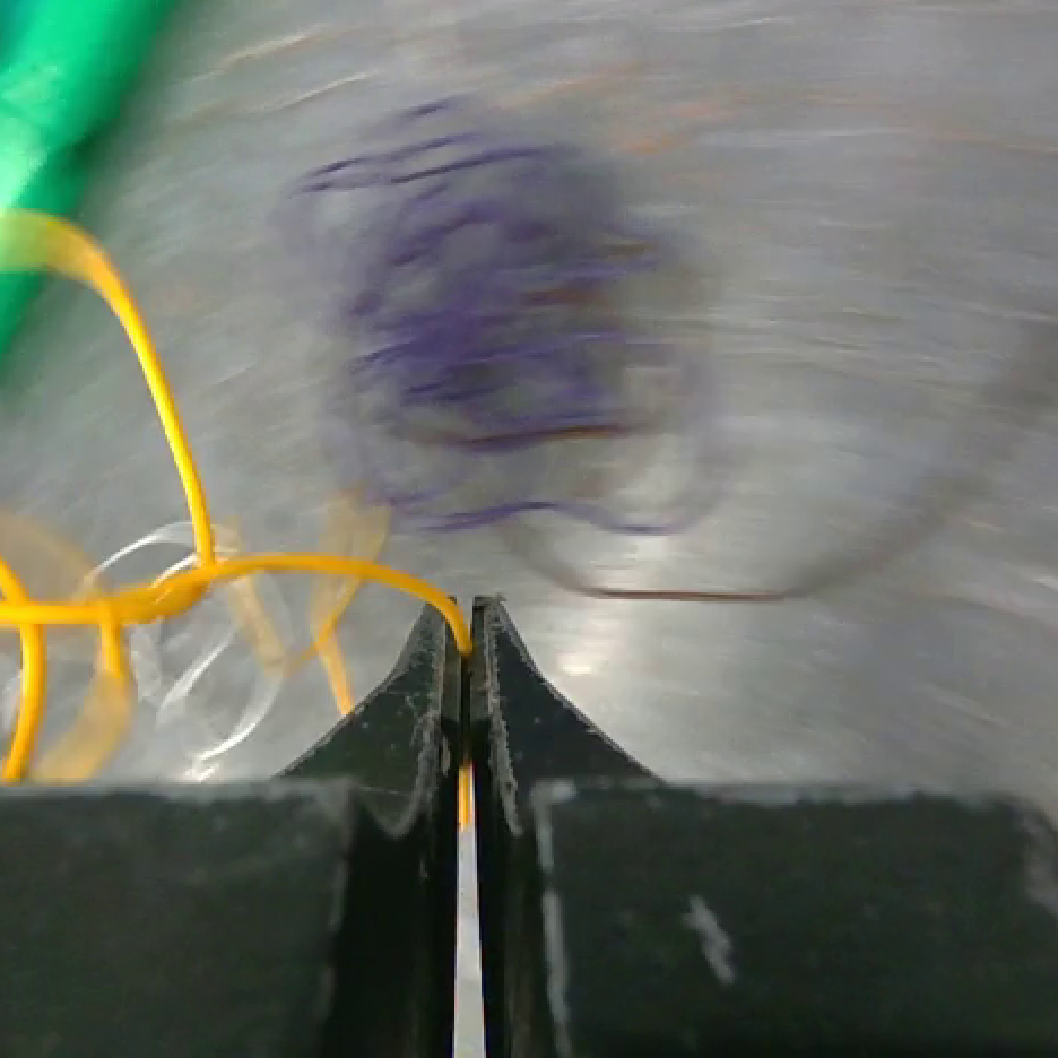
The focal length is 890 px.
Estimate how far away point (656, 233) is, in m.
0.234
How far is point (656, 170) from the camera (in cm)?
23.6
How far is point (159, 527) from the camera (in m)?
0.314
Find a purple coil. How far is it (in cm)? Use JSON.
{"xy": [473, 249], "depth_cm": 26.1}
